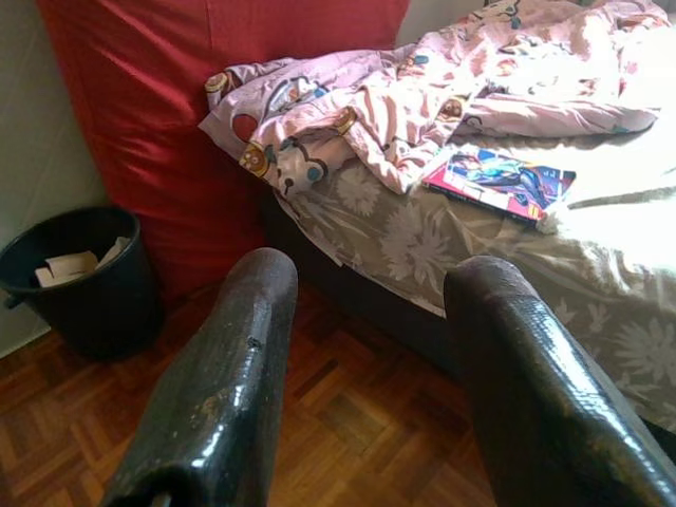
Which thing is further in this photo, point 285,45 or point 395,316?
point 285,45

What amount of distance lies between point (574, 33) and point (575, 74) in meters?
0.333

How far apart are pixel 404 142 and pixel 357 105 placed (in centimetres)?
11.7

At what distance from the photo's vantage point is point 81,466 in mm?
846

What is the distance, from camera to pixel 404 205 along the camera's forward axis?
76.3 centimetres

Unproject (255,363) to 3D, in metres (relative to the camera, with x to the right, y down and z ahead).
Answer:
(-0.013, 0.017, 0.065)

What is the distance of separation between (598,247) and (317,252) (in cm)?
59.8

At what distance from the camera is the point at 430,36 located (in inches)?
49.37

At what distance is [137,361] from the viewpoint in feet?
3.364

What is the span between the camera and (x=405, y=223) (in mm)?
779

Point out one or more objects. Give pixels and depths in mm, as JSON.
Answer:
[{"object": "blanket", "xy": [424, 94], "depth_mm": 857}, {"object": "book", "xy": [501, 181], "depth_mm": 723}]

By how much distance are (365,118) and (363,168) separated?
0.309 feet

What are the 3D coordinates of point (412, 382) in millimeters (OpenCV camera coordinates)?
(161, 287, 926)

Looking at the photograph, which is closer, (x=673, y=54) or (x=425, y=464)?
(x=425, y=464)

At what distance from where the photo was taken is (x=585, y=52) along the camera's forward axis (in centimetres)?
114.9

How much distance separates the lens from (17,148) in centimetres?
92.1

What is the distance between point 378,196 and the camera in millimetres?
796

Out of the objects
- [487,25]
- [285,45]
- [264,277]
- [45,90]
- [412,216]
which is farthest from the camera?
[487,25]
